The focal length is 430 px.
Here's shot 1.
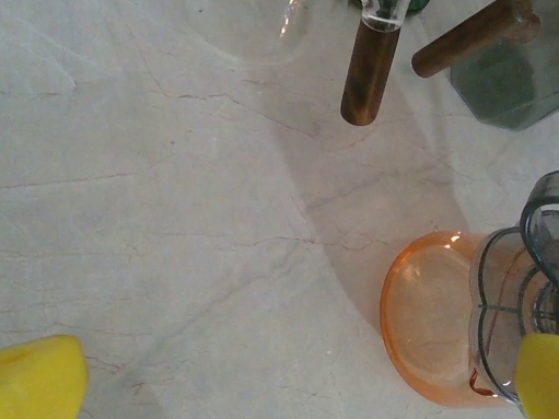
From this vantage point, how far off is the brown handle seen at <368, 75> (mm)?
218mm
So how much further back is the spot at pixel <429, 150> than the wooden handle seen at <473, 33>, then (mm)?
56mm
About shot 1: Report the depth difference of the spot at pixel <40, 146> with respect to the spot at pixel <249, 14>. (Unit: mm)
-52mm
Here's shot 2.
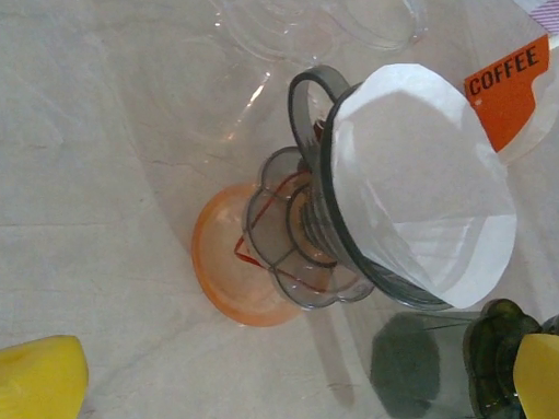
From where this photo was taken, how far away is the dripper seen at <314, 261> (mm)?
236mm
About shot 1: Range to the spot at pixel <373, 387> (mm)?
251mm
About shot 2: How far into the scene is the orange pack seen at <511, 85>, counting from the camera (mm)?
485mm
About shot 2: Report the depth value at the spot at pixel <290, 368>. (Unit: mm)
316mm
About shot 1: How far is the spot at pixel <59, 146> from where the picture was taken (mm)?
226mm
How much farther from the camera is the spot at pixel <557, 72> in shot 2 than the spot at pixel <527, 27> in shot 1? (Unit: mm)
220mm
